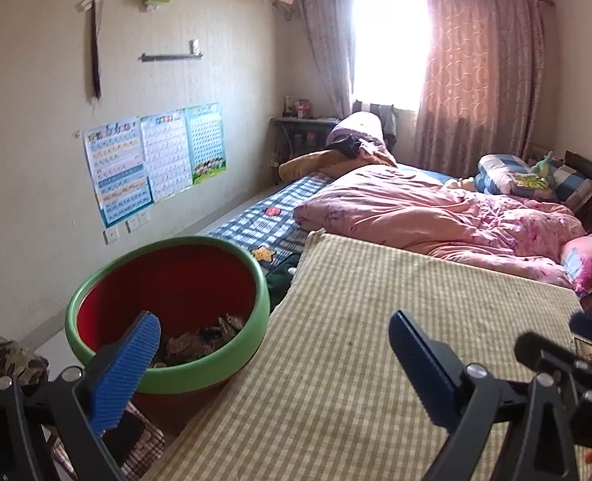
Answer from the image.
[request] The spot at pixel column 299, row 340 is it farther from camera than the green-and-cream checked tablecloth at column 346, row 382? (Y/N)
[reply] Y
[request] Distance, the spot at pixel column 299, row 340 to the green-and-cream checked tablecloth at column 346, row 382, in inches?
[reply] Just about 3 inches.
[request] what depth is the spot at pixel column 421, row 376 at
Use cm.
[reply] About 8 centimeters.
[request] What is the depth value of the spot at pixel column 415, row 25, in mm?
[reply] It's 1983 millimeters away.
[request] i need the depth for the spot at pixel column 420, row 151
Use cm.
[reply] Approximately 257 centimeters.
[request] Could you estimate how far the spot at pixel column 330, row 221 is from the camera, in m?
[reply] Close to 1.09 meters.
